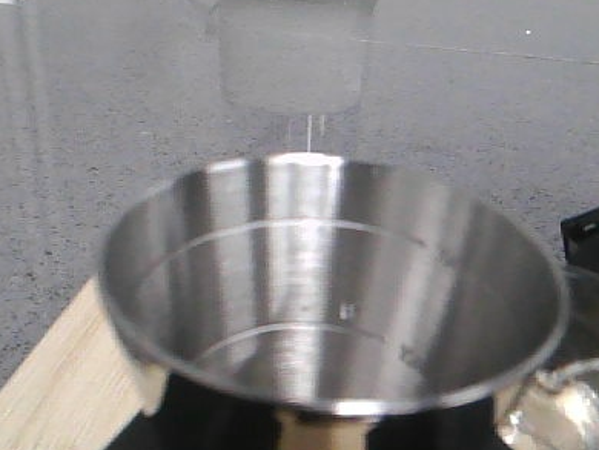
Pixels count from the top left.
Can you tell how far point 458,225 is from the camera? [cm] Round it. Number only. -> 10
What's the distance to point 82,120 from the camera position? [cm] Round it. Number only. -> 51
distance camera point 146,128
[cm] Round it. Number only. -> 51
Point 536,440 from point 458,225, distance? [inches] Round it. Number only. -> 5
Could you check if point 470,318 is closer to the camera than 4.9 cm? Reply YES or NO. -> NO
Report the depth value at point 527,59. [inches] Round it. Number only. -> 28
